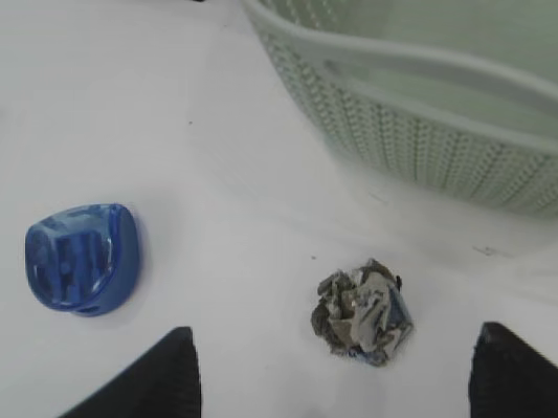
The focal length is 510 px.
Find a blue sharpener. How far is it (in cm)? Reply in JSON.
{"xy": [82, 250], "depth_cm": 18.7}
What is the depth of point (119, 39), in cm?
23.4
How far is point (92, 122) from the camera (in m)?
0.22
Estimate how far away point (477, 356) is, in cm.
11.3
